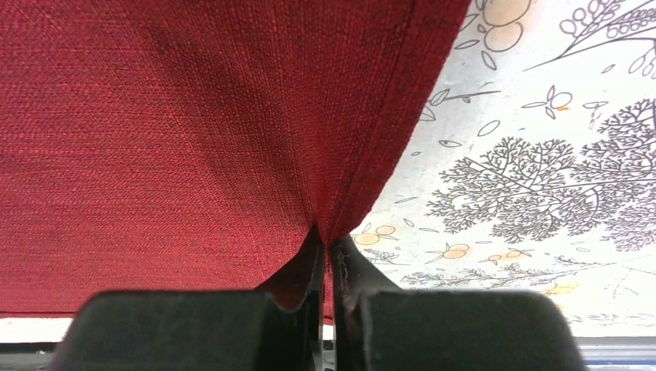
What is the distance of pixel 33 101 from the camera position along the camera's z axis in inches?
3.70

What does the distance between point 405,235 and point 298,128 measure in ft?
0.258

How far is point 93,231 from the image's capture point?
0.149m

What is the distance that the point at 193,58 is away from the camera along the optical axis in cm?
8.4

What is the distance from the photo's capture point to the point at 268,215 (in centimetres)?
13.8

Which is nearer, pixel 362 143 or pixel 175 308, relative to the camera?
pixel 175 308

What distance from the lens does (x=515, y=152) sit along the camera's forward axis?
0.111m

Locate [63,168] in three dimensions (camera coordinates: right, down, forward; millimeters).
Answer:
(-94, -7, 116)

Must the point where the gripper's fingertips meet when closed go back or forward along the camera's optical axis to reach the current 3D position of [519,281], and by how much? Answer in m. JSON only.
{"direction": "forward", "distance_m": 0.045}

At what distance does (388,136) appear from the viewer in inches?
3.88

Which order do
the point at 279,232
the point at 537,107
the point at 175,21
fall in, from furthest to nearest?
the point at 279,232 → the point at 537,107 → the point at 175,21

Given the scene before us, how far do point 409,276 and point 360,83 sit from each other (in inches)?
5.19

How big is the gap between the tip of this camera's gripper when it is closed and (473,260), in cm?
8.1

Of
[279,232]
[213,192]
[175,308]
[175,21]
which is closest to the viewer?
[175,308]

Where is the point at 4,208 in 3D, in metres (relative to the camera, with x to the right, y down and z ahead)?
(-0.133, 0.008, 0.135)

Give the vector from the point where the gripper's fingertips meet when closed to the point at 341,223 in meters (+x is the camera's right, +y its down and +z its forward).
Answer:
(0.005, -0.005, -0.024)

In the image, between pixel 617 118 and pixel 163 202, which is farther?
pixel 163 202

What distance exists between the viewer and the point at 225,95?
0.092 metres

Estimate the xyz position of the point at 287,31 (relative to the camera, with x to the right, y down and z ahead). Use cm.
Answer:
(-1.0, -3.7, 7.8)

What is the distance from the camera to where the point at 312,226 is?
138 millimetres

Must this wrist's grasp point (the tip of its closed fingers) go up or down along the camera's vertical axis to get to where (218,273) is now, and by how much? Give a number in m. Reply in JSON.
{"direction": "down", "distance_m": 0.027}

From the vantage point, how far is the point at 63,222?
5.62 inches

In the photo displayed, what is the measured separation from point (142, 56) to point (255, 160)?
0.044 meters

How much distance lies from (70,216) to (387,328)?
0.159 meters

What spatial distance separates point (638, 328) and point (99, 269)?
1.268ft

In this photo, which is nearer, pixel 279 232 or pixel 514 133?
pixel 514 133
